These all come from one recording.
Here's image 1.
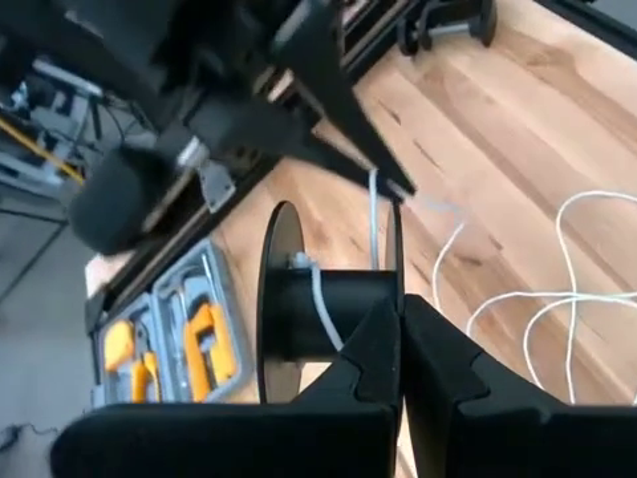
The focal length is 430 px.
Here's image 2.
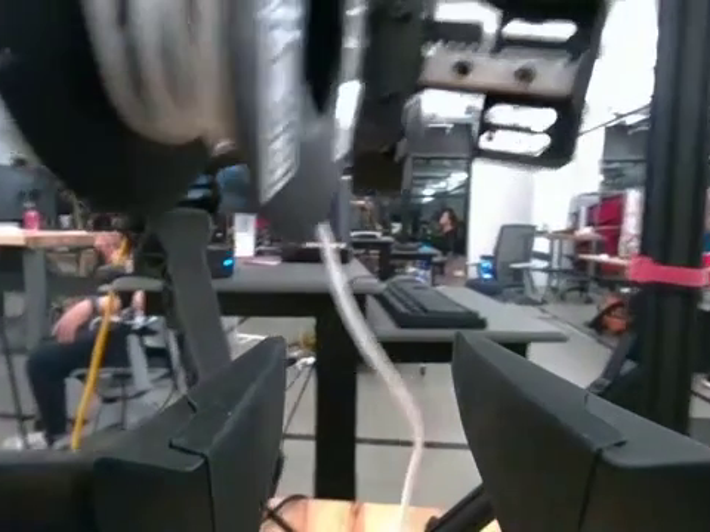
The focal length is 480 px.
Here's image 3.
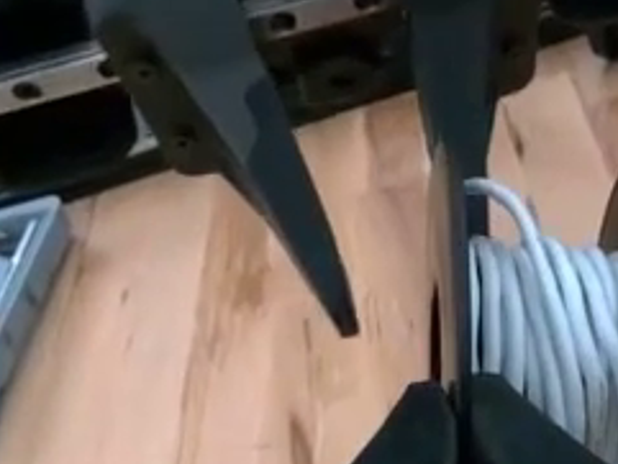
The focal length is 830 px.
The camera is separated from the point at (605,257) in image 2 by 5181 mm.
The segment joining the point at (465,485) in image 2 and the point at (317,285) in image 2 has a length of 1572 mm.
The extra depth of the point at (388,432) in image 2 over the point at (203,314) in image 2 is 2014 mm.
